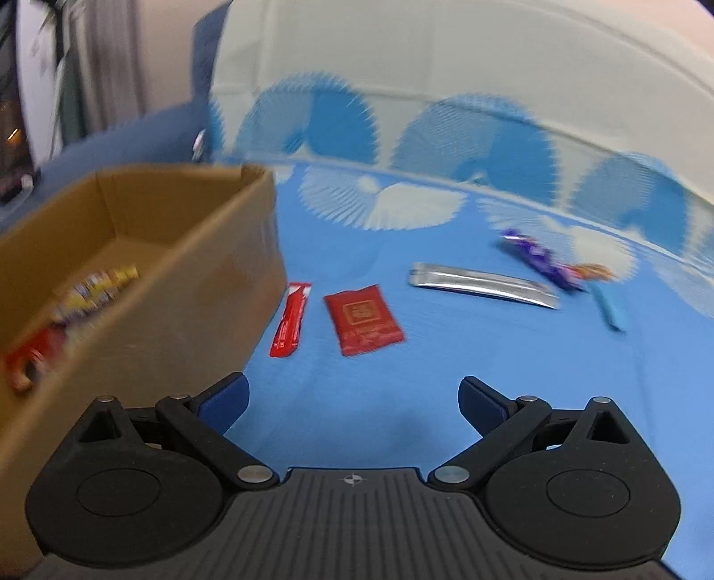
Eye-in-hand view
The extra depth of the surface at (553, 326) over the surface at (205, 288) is 0.090 m.
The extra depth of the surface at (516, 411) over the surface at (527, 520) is 0.048 m.
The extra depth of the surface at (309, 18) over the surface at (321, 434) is 0.198 m.
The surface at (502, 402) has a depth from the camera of 0.096 m.
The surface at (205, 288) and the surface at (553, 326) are 0.310 m apart.
